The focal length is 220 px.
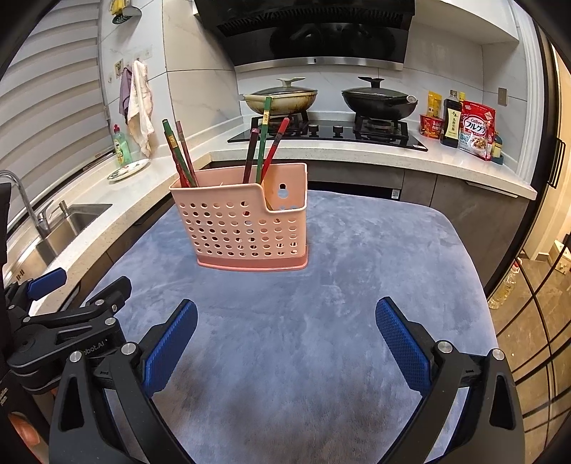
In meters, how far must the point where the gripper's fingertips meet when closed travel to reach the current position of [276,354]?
0.14

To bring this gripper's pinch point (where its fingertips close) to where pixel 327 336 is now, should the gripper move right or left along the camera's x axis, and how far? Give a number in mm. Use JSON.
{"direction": "right", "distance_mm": 47}

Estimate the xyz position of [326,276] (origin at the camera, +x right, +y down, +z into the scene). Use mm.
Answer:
(58, 53, 321)

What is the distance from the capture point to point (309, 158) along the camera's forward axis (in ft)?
2.15

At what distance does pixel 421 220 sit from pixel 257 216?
13.83 inches

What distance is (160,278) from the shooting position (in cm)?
32.9

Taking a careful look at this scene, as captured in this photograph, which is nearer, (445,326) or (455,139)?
(445,326)

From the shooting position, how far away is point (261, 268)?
33.6 cm

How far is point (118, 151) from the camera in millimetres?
745

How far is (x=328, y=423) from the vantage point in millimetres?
163

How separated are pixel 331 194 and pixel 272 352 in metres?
0.39

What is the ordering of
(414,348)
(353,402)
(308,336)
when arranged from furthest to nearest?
1. (308,336)
2. (353,402)
3. (414,348)

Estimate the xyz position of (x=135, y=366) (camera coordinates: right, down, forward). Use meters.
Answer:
(-0.058, 0.049, 0.060)

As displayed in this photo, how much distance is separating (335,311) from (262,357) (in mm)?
110

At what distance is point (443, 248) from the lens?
33.8 cm

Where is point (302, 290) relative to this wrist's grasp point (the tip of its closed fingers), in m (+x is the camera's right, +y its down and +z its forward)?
(0.020, 0.034, 0.174)

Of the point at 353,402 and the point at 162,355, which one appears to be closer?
the point at 162,355

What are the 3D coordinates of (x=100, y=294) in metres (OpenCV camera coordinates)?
(-0.125, 0.036, 0.106)

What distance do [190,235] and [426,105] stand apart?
4.119ft

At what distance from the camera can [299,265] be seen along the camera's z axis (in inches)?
13.22

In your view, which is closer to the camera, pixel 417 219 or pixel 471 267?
pixel 471 267

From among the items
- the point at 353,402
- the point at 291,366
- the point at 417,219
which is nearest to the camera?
the point at 353,402

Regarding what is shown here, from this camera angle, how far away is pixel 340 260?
342 mm

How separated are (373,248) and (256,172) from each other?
228 millimetres

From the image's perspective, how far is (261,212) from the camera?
0.27 m

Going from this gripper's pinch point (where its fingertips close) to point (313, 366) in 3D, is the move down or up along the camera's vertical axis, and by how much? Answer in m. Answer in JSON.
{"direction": "down", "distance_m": 0.104}

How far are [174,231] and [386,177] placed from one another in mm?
624
